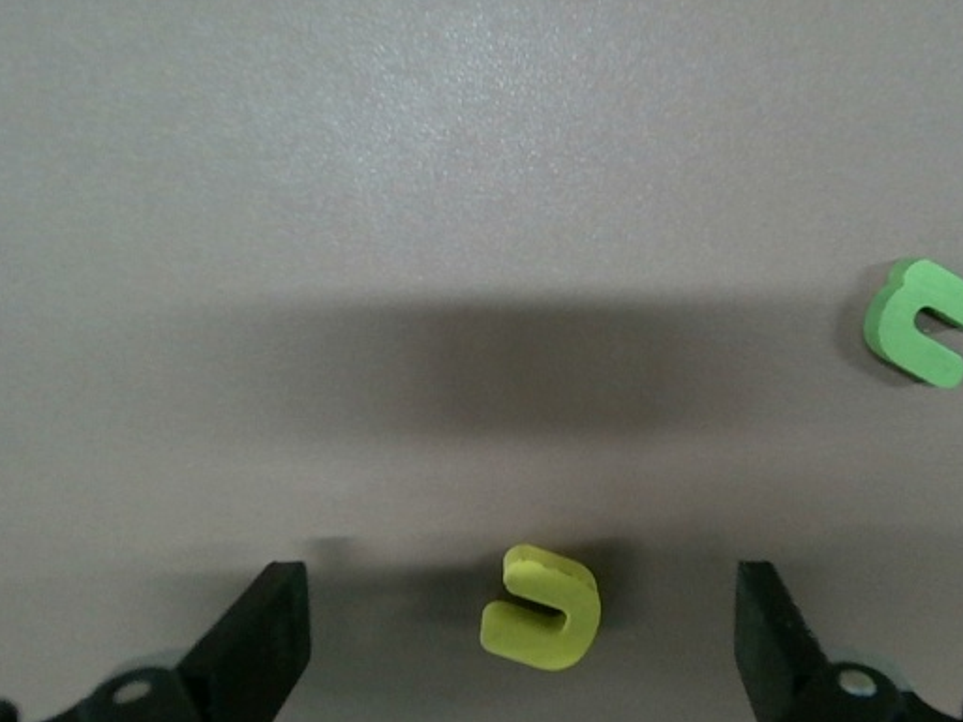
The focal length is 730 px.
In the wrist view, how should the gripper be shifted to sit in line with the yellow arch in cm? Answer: Roughly 0.4 cm right and 0.8 cm down.
